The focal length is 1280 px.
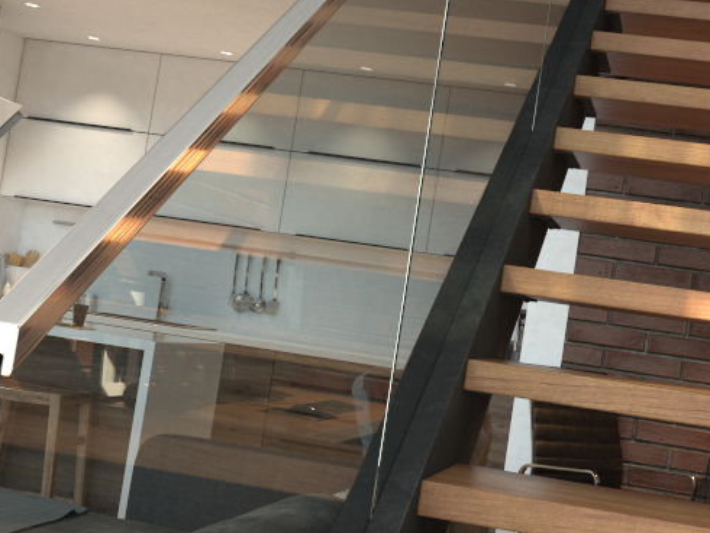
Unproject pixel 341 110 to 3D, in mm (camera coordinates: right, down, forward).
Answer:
(-14, -164, 1359)

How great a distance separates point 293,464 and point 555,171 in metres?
1.72

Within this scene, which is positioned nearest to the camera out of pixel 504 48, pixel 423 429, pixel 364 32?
pixel 364 32

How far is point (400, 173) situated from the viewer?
166 cm

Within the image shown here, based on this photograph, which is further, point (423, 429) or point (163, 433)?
point (423, 429)

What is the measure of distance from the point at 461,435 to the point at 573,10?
149 centimetres

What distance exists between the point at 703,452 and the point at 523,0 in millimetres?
2727

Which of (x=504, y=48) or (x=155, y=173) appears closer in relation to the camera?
(x=155, y=173)

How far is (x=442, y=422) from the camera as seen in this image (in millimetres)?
1951

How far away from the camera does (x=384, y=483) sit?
1.82 metres

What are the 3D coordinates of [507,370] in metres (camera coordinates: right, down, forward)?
(0.25, 0.17, 2.08)

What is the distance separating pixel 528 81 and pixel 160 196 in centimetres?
181

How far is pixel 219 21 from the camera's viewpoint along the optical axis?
6399 mm

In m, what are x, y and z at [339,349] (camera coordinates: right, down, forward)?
(-0.02, 0.10, 1.49)

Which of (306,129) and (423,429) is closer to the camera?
(306,129)

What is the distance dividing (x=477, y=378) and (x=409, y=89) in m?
0.62

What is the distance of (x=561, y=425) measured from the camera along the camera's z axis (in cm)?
448

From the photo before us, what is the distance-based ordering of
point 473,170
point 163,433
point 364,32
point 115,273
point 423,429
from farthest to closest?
point 473,170
point 423,429
point 364,32
point 163,433
point 115,273

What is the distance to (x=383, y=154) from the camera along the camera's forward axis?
156 centimetres

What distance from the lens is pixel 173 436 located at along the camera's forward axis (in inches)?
40.8

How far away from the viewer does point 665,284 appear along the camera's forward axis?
4756 mm

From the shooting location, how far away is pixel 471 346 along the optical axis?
83.5 inches

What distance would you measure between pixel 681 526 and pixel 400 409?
43 cm
